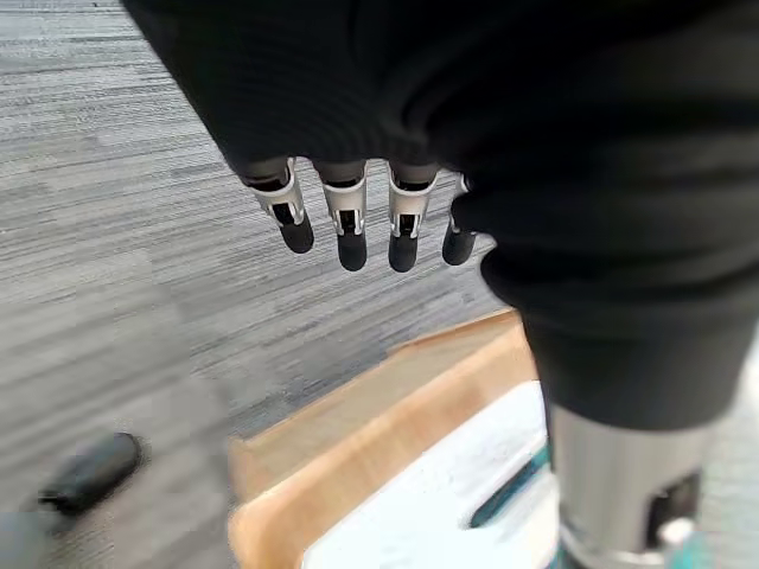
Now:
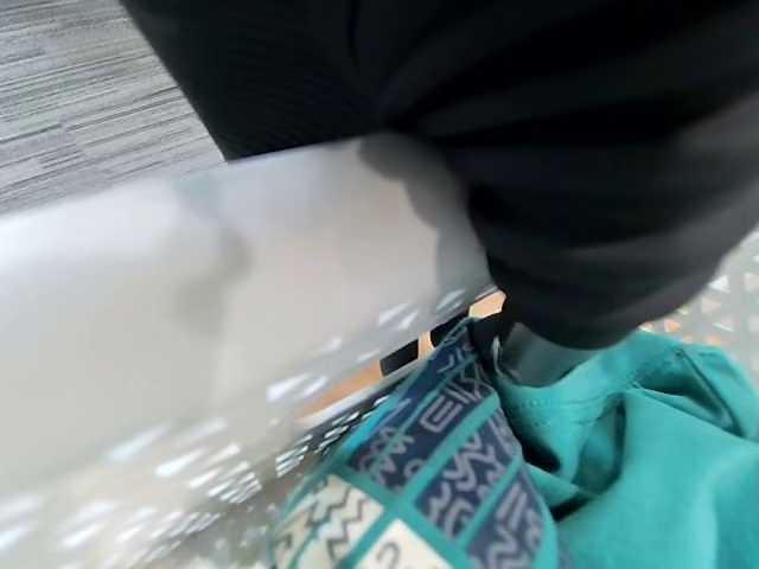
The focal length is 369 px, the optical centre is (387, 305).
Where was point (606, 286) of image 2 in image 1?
on the gripper
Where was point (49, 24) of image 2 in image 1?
out of view
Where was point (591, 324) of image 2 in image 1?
on the gripper
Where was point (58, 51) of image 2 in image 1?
out of view
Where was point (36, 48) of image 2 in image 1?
out of view
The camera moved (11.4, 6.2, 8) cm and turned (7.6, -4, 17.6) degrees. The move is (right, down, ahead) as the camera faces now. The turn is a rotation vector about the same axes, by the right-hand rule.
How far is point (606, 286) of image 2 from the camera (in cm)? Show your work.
In image 1: it moves with the camera, so can't triangulate
Depth ≈ 6.5 cm
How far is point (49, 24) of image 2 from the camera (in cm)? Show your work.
In image 1: out of view, so can't triangulate
Depth ≈ 64.0 cm
